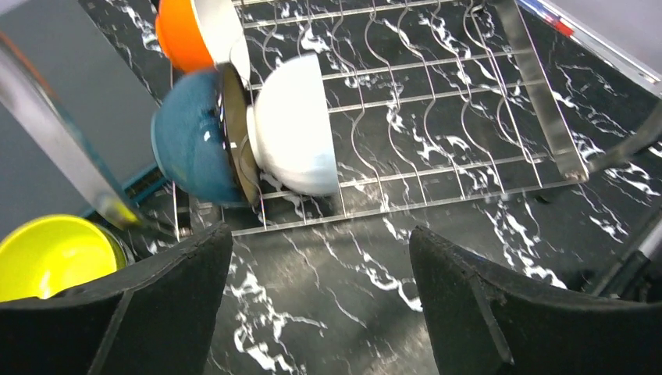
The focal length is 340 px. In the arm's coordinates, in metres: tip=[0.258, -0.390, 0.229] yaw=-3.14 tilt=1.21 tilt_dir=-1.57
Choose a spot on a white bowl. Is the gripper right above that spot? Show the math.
White bowl: pixel (290, 137)
Going straight down, the gripper lands at: (323, 274)
Error right in the image ≈ -0.024 m
Error up in the image ≈ 0.087 m
Image right, in the arm's axes = (cos(yaw), sin(yaw)) = (cos(-3.14), sin(-3.14)) = (-1.000, -0.002)
Image up, in the arm's axes = (-sin(yaw), cos(yaw)) = (0.002, -1.000)
Move = error right * image right + error up * image up = -0.024 * (-1.000, -0.002) + 0.087 * (0.002, -1.000) = (0.024, -0.087) m
Target = tip + move = (0.258, -0.390) + (0.024, -0.087) = (0.282, -0.477) m
Distance to move = sqrt(0.024^2 + (-0.087)^2) = 0.090 m
Lined up (within 0.02 m)? 0.090 >= 0.02, so no
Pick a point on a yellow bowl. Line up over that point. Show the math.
Yellow bowl: pixel (58, 253)
Going straight down, the gripper lands at: (323, 274)
Error right in the image ≈ -0.248 m
Error up in the image ≈ 0.014 m
Image right, in the arm's axes = (cos(yaw), sin(yaw)) = (cos(-3.14), sin(-3.14)) = (-1.000, -0.002)
Image up, in the arm's axes = (-sin(yaw), cos(yaw)) = (0.002, -1.000)
Move = error right * image right + error up * image up = -0.248 * (-1.000, -0.002) + 0.014 * (0.002, -1.000) = (0.248, -0.014) m
Target = tip + move = (0.258, -0.390) + (0.248, -0.014) = (0.506, -0.404) m
Distance to move = sqrt(0.248^2 + (-0.014)^2) = 0.248 m
Lined up before the move (within 0.02 m)? 0.248 >= 0.02, so no
